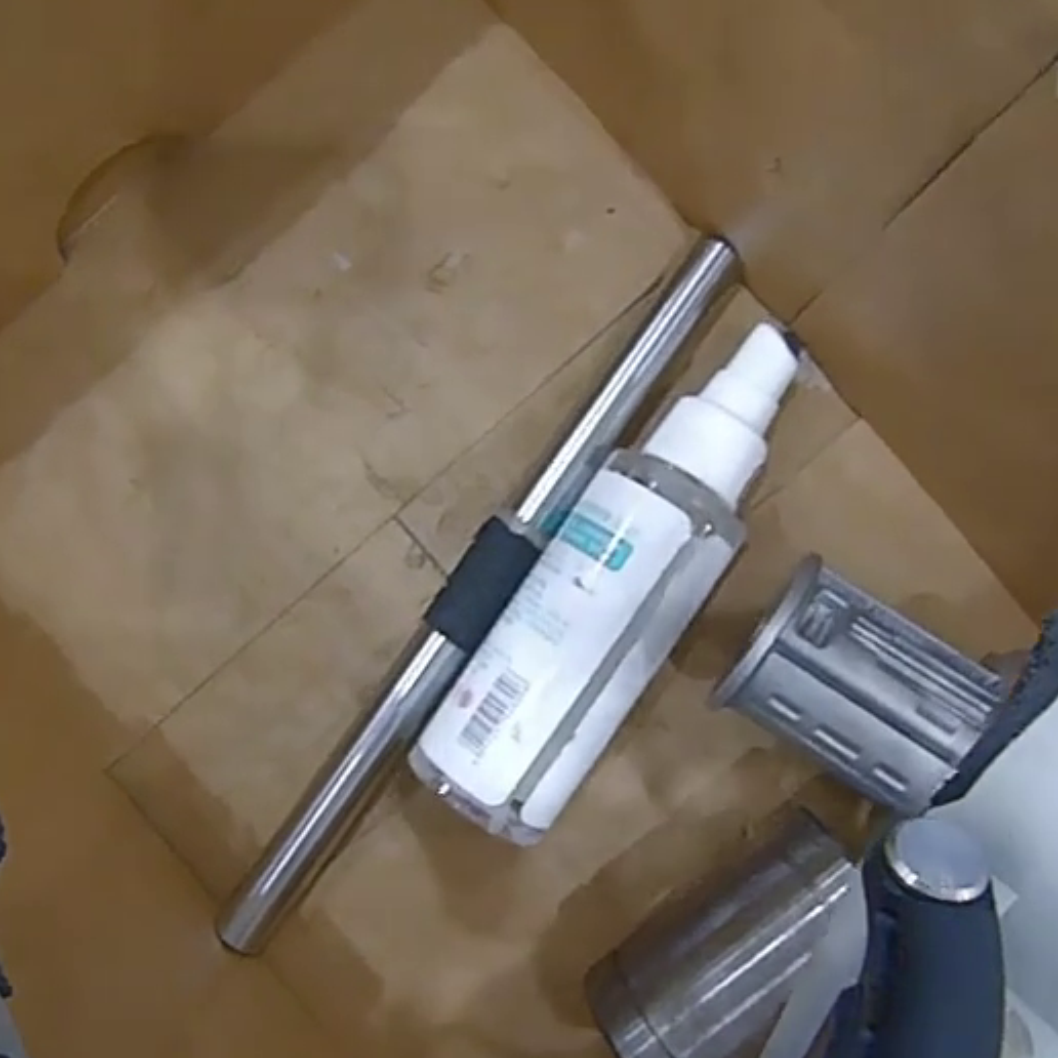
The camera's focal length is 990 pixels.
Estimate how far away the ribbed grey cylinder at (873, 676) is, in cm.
22.5
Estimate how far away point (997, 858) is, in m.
0.080
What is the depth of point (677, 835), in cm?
26.3
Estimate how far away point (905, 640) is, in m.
0.221
